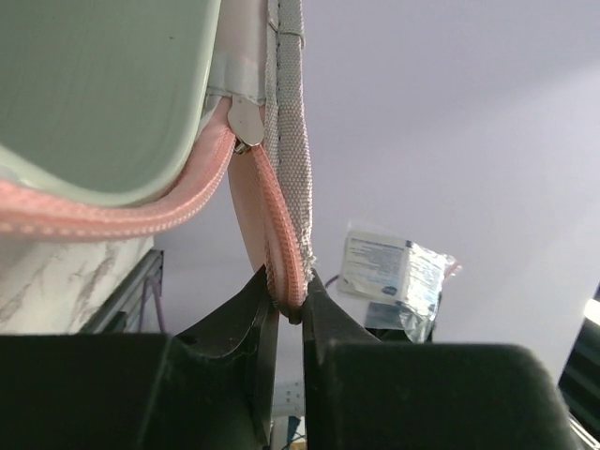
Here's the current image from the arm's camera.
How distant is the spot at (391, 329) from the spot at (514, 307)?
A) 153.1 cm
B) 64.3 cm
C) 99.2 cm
B
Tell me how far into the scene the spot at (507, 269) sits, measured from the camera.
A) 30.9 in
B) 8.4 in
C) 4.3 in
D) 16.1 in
A
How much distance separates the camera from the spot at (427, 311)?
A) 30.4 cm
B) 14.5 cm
A
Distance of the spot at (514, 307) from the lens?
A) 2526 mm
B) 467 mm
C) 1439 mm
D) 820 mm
D
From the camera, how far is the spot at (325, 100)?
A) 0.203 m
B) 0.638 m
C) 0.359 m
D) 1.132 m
B
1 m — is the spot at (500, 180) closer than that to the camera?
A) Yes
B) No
A
